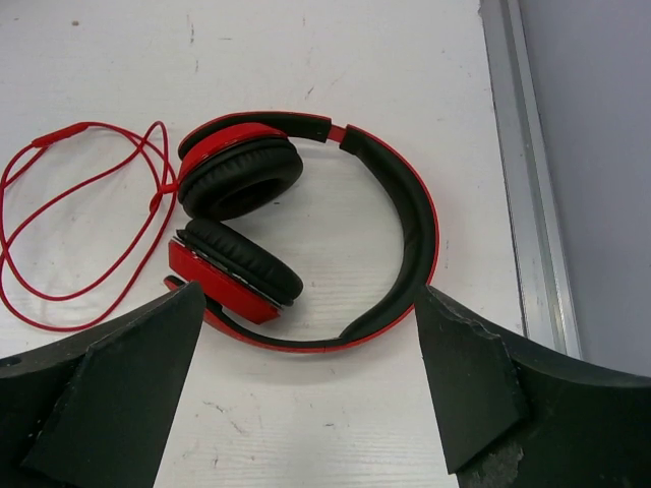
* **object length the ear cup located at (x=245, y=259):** 8.1 centimetres
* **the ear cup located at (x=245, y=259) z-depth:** 23.4 centimetres
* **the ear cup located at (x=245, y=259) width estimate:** 2.2 centimetres
